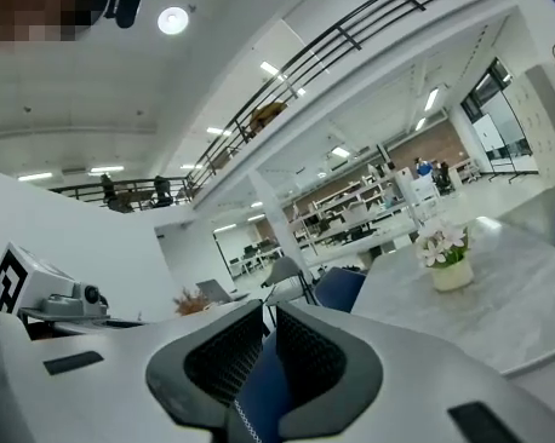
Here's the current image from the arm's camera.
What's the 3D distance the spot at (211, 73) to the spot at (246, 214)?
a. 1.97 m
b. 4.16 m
b. 4.16 m
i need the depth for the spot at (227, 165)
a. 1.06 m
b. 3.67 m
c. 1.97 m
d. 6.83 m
b. 3.67 m
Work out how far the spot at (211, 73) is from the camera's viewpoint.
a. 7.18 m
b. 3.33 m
b. 3.33 m
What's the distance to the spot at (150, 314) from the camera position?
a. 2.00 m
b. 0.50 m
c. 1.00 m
a. 2.00 m
